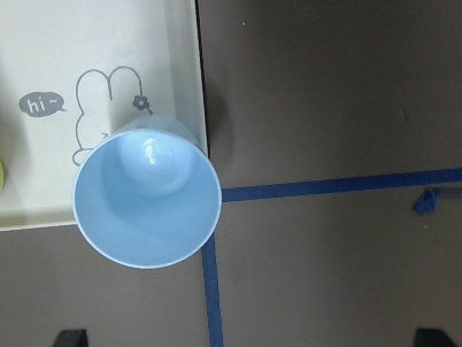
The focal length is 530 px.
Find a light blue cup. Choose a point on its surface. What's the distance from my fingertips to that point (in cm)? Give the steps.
Where the fingertips would meet: pixel (255, 340), depth ≈ 16.0 cm
Light blue cup: pixel (149, 193), depth ≈ 33.7 cm
Ahead = object depth − fingertip depth = 33.7 − 16.0 = 17.7 cm
Right of the fingertips ≈ -5.4 cm
Down from the fingertips ≈ -2.9 cm
Straight-line distance = √(ahead² + right² + down²) = √(17.7² + (-5.4)² + (-2.9)²) = 18.7 cm
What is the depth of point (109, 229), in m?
0.290
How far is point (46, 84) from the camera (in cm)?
32.9
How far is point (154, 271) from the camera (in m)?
0.370
